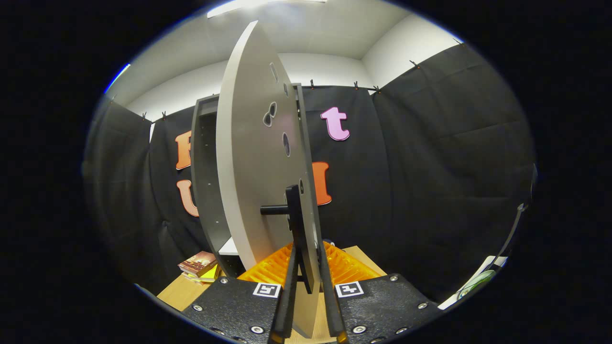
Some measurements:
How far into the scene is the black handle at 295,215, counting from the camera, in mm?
~120mm

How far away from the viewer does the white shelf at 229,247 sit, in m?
~0.470m

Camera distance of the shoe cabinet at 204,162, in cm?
~45.7cm

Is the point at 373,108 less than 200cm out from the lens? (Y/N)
Y

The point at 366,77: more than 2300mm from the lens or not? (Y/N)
N

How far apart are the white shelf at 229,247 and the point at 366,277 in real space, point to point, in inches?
~22.3in

